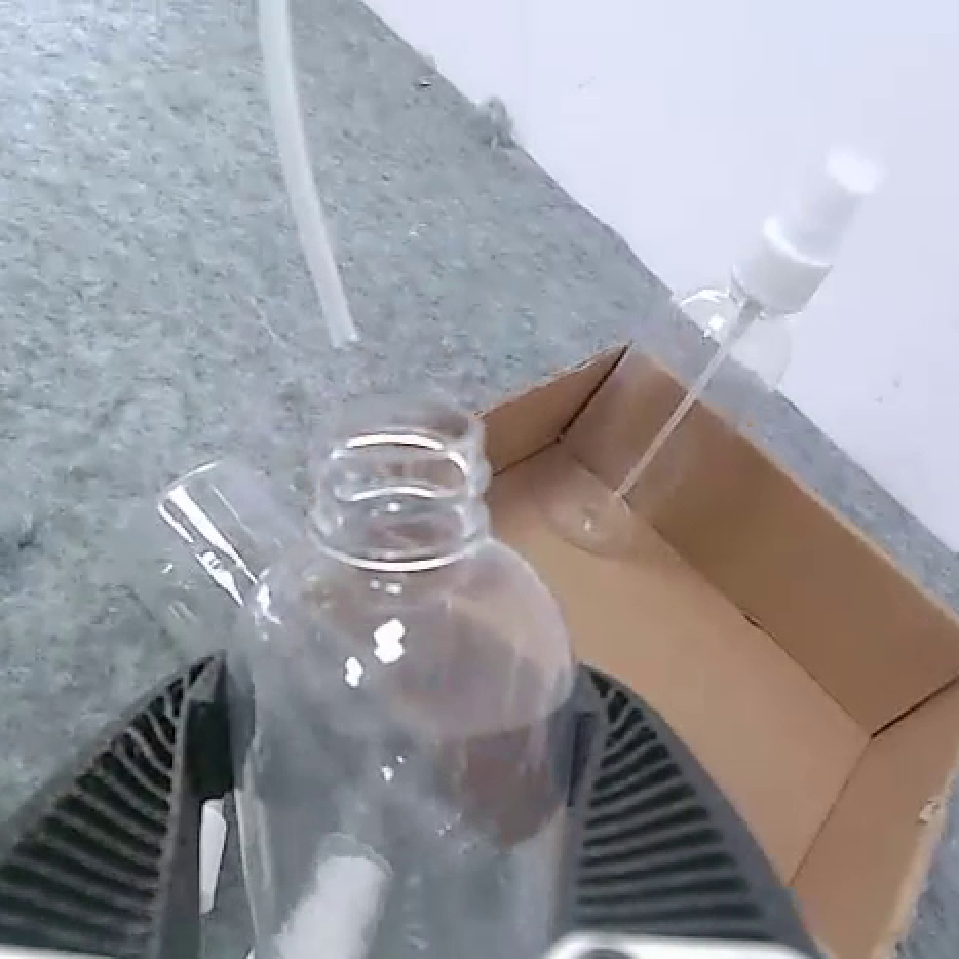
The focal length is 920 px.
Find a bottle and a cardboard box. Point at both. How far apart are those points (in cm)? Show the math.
Bottle: at (403, 668), depth ≈ 10.9 cm
Cardboard box: at (828, 693), depth ≈ 32.1 cm
Difference across the image ≈ 15.7 cm
Depth difference = 32.1 - 10.9 = 21.2 cm
Distance = √(difference across the image² + depth difference²) = √(15.7² + 21.2²) = 26.4 cm
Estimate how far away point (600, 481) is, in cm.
34.2
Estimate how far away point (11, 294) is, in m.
0.299
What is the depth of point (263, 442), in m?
0.298
